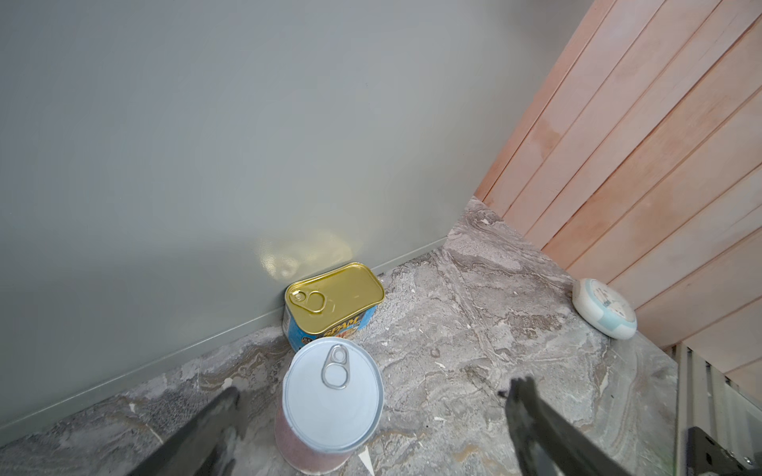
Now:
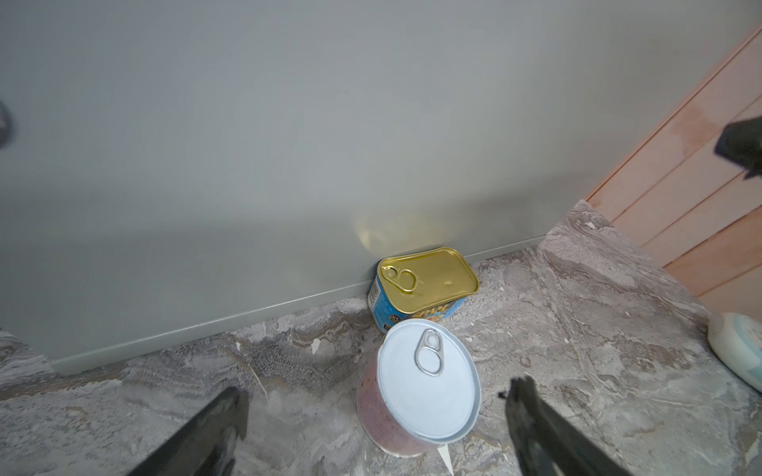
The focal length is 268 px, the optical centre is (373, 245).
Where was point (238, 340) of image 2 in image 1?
[132, 401]
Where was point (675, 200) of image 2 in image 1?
[541, 194]
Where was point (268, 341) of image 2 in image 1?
[170, 394]
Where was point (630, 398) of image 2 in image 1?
[519, 364]
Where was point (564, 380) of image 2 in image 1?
[467, 362]
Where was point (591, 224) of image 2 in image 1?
[485, 220]
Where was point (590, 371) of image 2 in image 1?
[488, 349]
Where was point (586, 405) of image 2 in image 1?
[486, 378]
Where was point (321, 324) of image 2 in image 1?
[232, 361]
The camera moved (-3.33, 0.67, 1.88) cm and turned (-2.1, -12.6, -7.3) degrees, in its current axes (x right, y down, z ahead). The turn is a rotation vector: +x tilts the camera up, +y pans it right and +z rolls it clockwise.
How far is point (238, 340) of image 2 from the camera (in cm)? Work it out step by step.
Same point in image 1: (132, 401)
Lens distortion: small, but non-square pixels can throw off triangulation
Estimated depth ≈ 22.2 cm
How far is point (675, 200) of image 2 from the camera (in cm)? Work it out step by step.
Same point in image 1: (541, 194)
Lens distortion: small
Without the rotation = (541, 194) rotated by (2.1, 12.6, 7.3) degrees = (647, 203)
Parallax in x = 647 − 675 = -28 px
Pixels from centre = 647 − 373 = 274 px
Depth = (focal length × move right − pixels from centre × move ahead) ÷ parallax = (268 × (-3.33) − 274 × 1.88) ÷ (-28) = (-892.44 − 515.12) ÷ (-28) = -1407.56 ÷ (-28) = 50.3 cm
